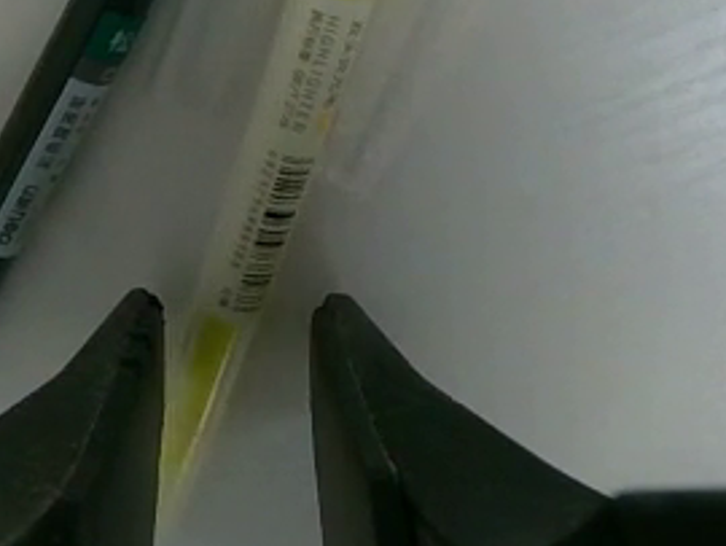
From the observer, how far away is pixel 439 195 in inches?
5.47

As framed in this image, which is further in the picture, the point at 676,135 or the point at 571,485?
the point at 676,135

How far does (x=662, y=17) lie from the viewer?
0.414ft

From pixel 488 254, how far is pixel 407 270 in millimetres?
11

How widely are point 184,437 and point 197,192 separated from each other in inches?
1.61

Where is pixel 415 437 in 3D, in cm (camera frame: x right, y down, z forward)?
(0.4, 1.4, 9.5)

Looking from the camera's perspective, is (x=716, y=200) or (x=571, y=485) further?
(x=716, y=200)

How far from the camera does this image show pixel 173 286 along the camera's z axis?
0.15 meters

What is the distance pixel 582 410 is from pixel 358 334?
0.04 m

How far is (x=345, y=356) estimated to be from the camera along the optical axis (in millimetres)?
117

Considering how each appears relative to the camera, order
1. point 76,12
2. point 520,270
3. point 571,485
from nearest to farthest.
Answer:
point 571,485, point 76,12, point 520,270

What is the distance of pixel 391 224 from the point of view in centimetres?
14.1

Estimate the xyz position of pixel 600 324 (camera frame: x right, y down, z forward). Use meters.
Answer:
(0.032, 0.006, 0.148)

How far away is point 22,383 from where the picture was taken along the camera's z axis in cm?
15.7

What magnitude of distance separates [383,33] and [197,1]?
0.02 metres

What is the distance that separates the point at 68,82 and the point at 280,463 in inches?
2.66

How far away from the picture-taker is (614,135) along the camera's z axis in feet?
0.44

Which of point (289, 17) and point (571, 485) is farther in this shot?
point (289, 17)

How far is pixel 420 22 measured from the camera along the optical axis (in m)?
0.13

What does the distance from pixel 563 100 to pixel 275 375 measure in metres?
0.06

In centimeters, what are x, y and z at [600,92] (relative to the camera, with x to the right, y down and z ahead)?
(2.9, -2.2, 13.1)

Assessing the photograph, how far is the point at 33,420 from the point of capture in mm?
96

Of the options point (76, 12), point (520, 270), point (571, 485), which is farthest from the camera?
point (520, 270)
